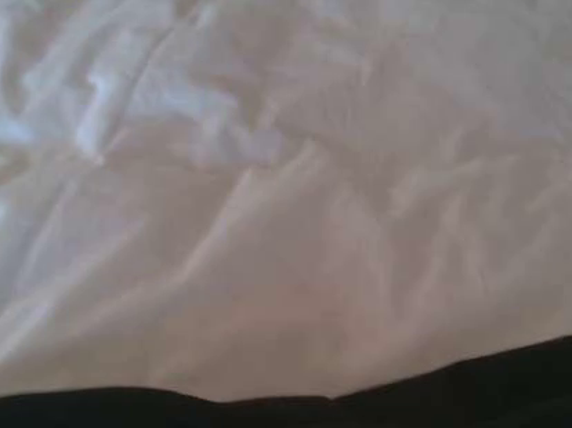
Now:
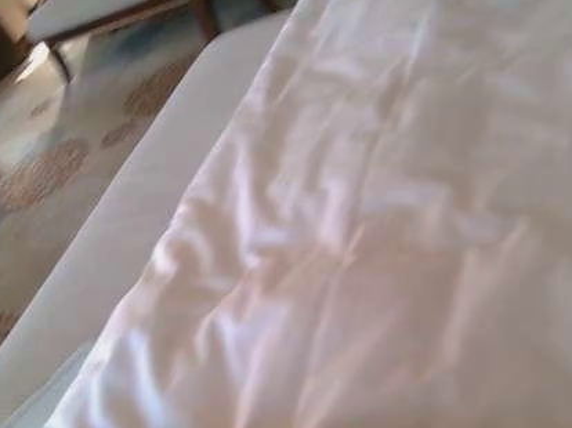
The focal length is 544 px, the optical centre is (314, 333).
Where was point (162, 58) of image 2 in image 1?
out of view
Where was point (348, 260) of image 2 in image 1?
[99, 165]
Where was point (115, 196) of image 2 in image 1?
out of view
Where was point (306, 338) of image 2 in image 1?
[18, 251]
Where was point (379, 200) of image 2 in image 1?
[152, 103]
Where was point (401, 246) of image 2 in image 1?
[166, 156]
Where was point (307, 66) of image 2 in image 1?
out of view
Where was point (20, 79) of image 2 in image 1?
out of view
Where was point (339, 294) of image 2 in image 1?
[73, 201]
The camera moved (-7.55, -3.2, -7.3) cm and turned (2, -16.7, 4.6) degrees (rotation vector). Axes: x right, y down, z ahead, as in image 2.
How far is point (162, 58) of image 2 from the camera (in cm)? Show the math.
In image 1: out of view, so can't triangulate
Estimated depth: about 305.4 cm
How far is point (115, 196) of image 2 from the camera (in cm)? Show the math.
In image 1: out of view, so can't triangulate
Estimated depth: about 116.8 cm
